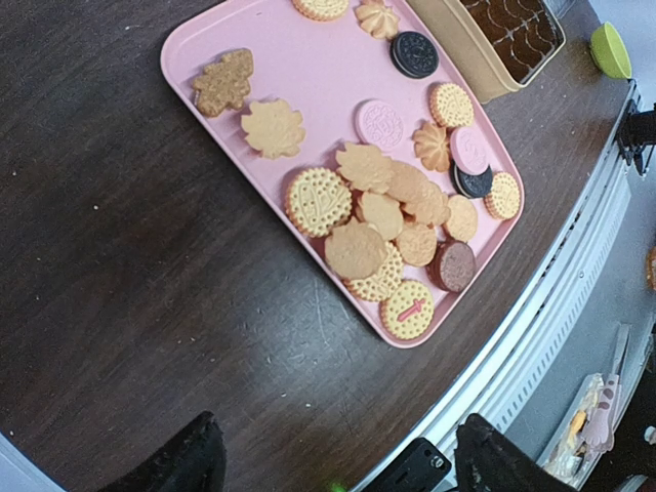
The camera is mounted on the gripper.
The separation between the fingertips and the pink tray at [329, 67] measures 24.9 centimeters.
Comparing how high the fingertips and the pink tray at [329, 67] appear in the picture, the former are lower.
